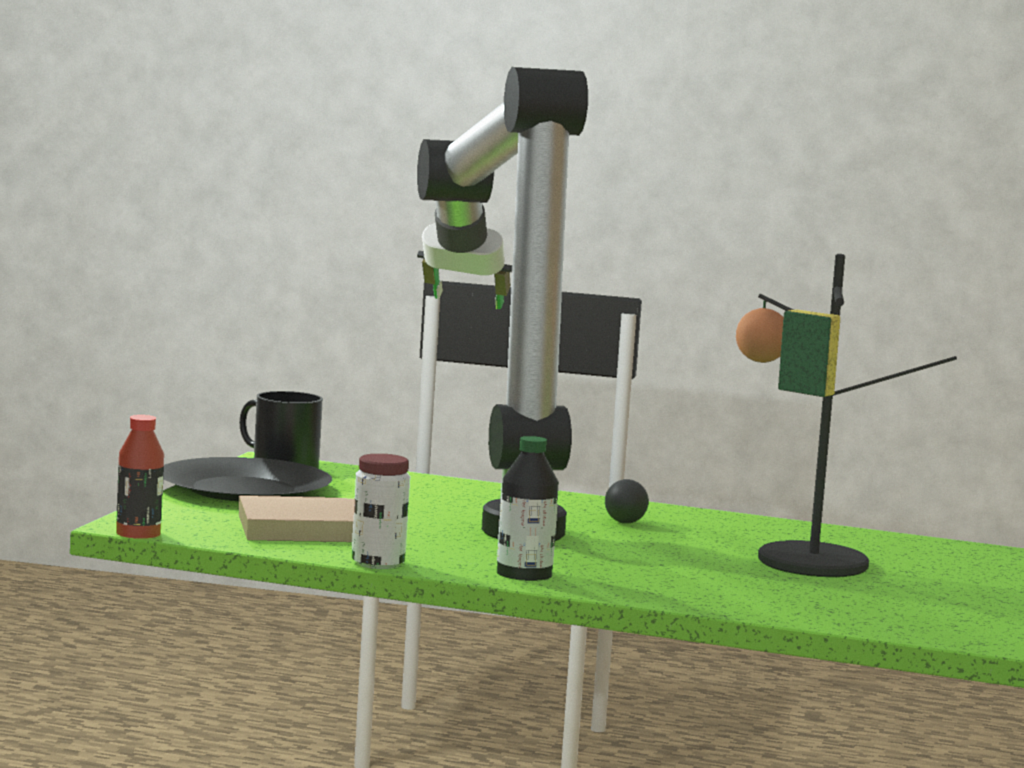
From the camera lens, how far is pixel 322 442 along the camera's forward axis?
18.029 ft

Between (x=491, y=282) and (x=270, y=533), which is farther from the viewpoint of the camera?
(x=491, y=282)

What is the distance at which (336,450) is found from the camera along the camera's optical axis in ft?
18.019

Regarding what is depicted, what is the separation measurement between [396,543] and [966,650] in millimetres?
651

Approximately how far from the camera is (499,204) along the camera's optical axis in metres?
5.336

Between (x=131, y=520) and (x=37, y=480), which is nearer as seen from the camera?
(x=131, y=520)

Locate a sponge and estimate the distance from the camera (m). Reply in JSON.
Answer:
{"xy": [809, 352], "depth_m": 2.713}

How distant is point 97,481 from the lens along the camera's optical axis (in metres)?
5.610

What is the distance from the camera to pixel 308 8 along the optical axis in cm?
534.6

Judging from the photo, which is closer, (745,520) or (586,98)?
(586,98)

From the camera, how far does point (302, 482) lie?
3141 millimetres

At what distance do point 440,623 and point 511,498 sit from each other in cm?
268.3

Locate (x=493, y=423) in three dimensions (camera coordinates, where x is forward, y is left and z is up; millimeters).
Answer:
(2954, 23, -48)

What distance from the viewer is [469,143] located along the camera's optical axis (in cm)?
302.8

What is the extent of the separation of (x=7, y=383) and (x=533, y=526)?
3.124 meters

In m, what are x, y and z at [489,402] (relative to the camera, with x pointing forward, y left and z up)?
(5.410, 0.051, -0.042)

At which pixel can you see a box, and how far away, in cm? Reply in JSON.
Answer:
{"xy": [297, 518], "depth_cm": 286.0}

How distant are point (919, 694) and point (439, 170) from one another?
2.396m

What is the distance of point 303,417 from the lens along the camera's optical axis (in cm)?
321.5
